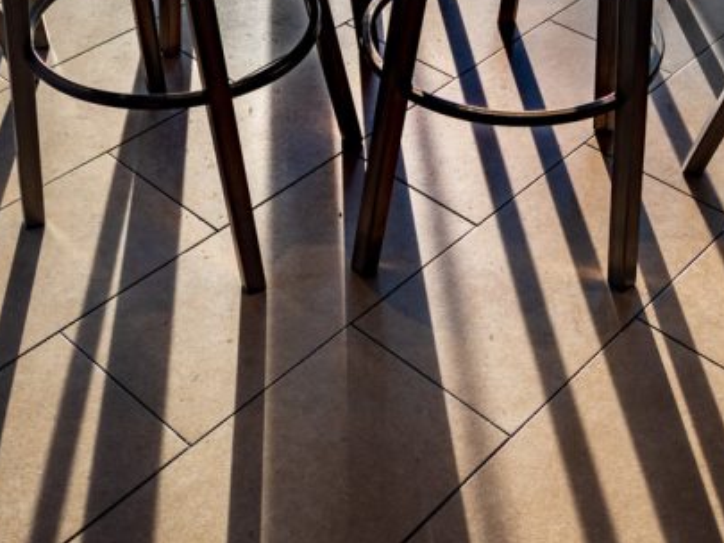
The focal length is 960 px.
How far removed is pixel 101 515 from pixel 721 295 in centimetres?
119

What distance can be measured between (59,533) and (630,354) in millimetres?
1010

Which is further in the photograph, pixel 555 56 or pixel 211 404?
pixel 555 56

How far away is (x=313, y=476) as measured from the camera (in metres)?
1.53

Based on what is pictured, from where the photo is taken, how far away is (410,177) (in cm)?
210

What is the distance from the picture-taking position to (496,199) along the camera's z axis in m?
2.04

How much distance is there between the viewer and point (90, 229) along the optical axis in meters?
1.98

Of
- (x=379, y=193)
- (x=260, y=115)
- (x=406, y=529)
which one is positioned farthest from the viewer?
(x=260, y=115)

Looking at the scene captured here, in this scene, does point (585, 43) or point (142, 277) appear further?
point (585, 43)

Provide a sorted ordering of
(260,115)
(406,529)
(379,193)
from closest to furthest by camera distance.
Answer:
(406,529)
(379,193)
(260,115)

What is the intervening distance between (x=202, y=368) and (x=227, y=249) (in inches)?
12.7

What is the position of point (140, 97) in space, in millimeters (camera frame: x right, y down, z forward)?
(-369, -289, 1635)

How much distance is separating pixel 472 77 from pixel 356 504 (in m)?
1.23

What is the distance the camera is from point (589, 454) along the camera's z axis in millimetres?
1559

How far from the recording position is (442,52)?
244 centimetres

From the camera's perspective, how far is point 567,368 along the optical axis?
1.70 meters

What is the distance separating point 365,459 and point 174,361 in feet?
1.32

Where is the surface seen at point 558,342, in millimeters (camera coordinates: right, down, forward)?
(359, 129, 1747)

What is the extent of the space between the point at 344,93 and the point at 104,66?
2.30 ft

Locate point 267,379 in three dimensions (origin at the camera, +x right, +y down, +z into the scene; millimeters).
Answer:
(-166, 190, 1683)

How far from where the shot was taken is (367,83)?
7.68ft

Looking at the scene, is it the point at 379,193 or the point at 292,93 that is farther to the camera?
the point at 292,93

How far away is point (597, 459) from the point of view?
1552mm
